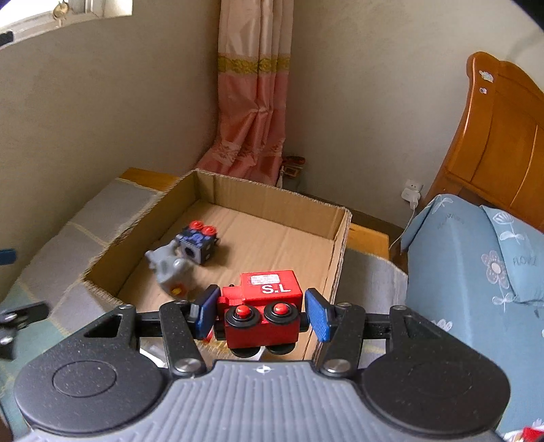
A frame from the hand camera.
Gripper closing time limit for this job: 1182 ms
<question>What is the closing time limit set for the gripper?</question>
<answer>1182 ms</answer>
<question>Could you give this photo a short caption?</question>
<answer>Gripper over an open box</answer>
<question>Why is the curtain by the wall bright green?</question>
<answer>It isn't green; it's pink.</answer>
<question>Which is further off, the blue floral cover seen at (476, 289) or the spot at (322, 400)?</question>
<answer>the blue floral cover seen at (476, 289)</answer>
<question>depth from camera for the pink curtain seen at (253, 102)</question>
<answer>0.75 metres</answer>
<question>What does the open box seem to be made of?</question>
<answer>It looks like it is made of cardboard.</answer>
